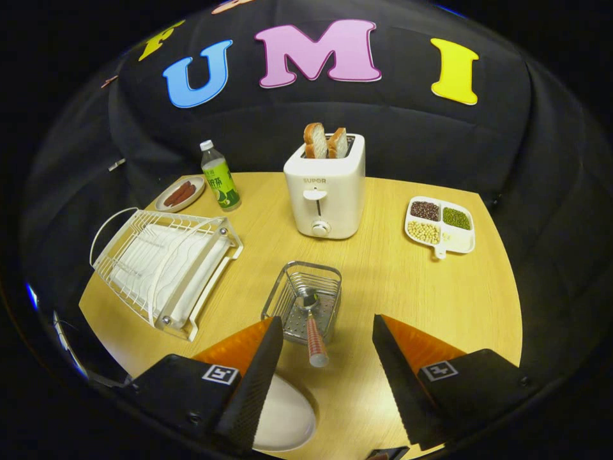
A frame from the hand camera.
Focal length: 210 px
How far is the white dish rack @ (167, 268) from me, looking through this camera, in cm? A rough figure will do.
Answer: approximately 38 centimetres
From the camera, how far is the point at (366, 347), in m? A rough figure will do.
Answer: approximately 0.23 metres
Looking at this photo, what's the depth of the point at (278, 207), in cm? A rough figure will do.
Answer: approximately 49 centimetres
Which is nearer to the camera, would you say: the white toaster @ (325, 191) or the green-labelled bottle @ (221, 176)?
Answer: the white toaster
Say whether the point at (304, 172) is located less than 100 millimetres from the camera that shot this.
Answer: no
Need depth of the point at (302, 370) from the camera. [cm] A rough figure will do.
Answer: approximately 22 centimetres
